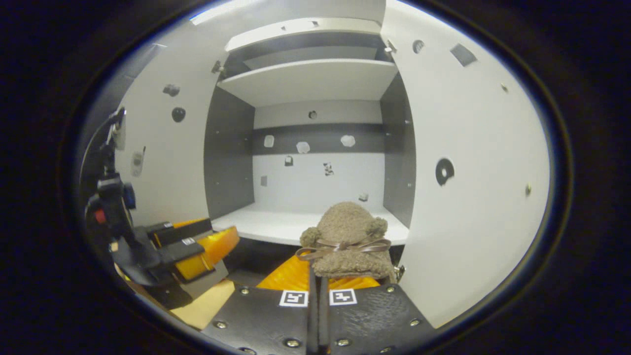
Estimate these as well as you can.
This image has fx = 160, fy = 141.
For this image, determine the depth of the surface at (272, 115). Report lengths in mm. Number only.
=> 555
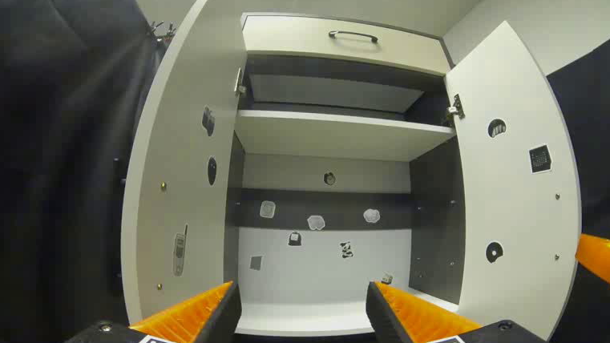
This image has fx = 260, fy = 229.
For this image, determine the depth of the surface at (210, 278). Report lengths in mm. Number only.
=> 304
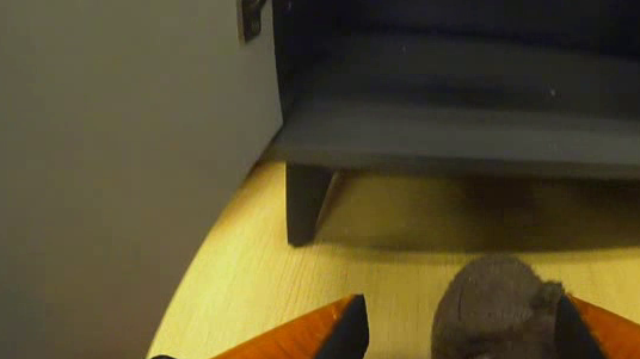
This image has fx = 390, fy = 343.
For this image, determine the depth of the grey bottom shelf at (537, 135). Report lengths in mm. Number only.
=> 195
